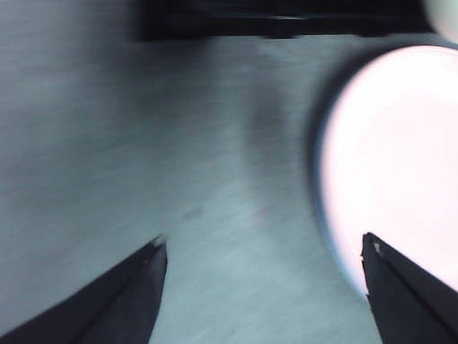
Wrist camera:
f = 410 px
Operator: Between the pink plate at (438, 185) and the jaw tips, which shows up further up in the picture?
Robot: the pink plate at (438, 185)
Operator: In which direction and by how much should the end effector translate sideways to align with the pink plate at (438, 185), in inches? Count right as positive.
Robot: 5
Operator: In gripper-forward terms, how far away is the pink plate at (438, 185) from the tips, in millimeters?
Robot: 173
